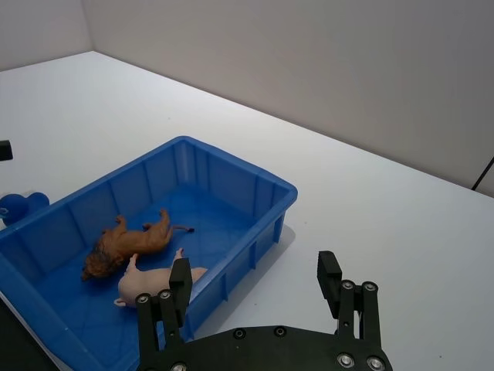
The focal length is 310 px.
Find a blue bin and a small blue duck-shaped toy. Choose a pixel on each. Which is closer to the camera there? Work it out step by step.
Blue bin: at (234, 202), depth ≈ 39.3 cm
Small blue duck-shaped toy: at (16, 206), depth ≈ 33.6 cm
Depths: 33.6 < 39.3
Closer to the camera: small blue duck-shaped toy
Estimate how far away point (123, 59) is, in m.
0.81
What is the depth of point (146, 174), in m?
0.36
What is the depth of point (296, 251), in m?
0.35
